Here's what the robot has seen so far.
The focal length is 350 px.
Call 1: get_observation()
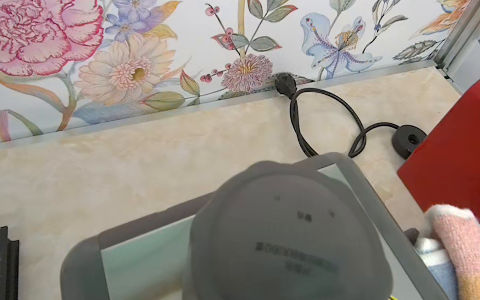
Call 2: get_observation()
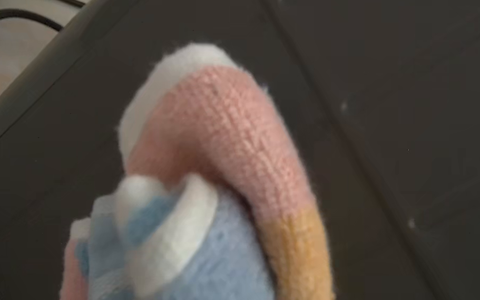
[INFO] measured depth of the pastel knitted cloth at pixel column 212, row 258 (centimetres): 5.7
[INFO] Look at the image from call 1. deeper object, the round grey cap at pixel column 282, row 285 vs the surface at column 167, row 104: surface at column 167, row 104
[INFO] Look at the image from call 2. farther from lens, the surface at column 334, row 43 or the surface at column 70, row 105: surface at column 70, row 105
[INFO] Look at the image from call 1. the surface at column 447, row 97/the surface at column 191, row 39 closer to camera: surface at column 191, row 39
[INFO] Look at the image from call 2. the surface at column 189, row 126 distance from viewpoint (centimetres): 6.4
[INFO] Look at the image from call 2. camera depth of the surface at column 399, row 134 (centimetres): 10.4
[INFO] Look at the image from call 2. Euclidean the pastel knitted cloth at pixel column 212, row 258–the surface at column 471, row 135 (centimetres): 8.3
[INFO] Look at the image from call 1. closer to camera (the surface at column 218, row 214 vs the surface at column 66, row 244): surface at column 218, row 214
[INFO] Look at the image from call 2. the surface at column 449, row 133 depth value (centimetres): 9.9
